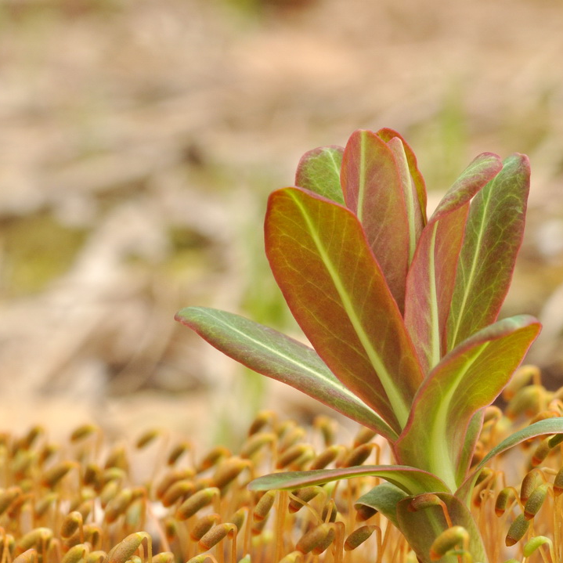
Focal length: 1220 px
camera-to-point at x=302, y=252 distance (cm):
10.1
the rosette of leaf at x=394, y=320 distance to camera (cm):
10.3
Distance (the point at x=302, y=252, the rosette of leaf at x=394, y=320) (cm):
1.0
